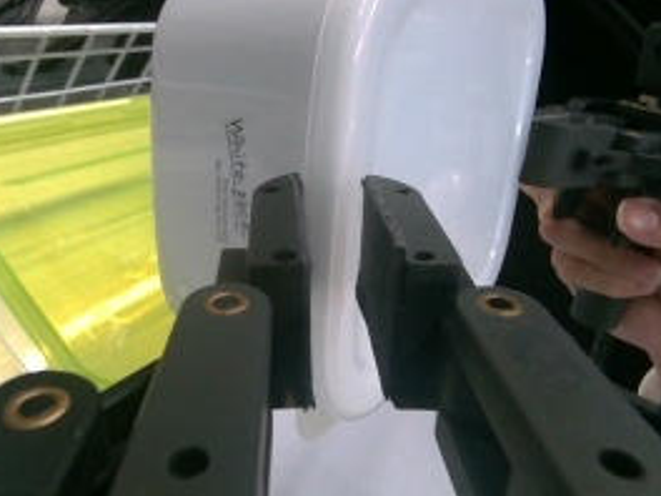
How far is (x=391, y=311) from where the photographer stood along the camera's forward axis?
0.267 feet

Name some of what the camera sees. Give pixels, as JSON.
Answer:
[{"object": "lid", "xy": [51, 224]}, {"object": "container", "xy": [414, 96]}]

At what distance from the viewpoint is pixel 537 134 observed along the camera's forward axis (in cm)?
19.7

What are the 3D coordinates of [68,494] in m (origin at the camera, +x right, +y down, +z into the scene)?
(-0.024, 0.023, 0.049)

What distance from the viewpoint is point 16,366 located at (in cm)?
18.4

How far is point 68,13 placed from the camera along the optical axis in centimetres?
141.7

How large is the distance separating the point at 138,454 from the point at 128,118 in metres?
0.204

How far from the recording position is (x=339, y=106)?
0.098m

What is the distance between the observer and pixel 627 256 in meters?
0.260

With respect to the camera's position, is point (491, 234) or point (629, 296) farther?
point (629, 296)

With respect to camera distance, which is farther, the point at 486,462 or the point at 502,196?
the point at 502,196

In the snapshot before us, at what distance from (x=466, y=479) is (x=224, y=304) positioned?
3.9 cm

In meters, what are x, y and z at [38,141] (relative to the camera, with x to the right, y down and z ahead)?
(-0.107, -0.039, 0.191)

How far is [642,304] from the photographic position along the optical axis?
0.944ft

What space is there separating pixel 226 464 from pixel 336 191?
6.2 cm

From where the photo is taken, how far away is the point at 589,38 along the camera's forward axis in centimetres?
103.5

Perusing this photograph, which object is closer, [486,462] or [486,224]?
[486,462]

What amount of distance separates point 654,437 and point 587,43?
3.794 feet
